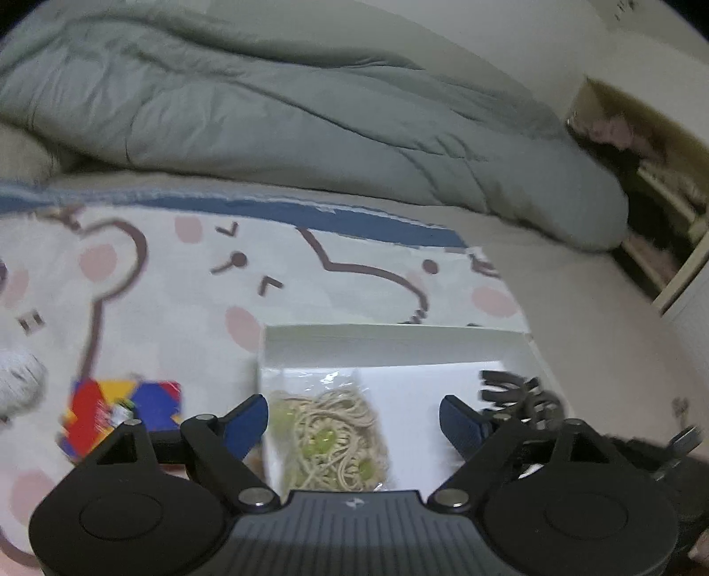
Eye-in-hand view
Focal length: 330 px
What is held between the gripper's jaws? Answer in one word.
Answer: Nothing
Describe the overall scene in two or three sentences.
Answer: A black gripper with blue-tipped jaws reaches over a white cloth printed with brown lines and pink spots. On the cloth are a white open box holding a clear bag of pale cord-like strands and a small multicoloured item. Behind them lies a rumpled grey quilt, with open shelving on the right.
Say which is nearer to the lens: the white open box located at <399, 341> or the colourful small box located at <124, 408>.
Answer: colourful small box
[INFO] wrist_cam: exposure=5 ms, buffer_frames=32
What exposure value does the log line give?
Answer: 5 ms
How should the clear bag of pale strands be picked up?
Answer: Pinch the bag gently and lift it straight up so the thin plastic doesn't tear.
